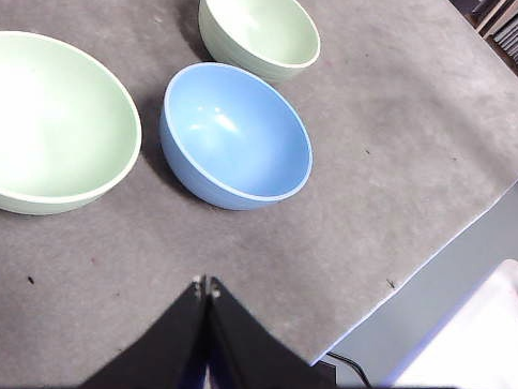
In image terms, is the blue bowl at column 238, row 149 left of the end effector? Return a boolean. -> False
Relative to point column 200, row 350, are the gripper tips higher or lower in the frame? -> Higher
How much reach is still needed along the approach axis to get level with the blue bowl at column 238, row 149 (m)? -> 0.318 m
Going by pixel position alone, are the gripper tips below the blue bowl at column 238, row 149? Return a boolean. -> True
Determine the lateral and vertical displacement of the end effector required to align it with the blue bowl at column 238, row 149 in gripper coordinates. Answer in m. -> Right by 0.030 m, down by 0.045 m
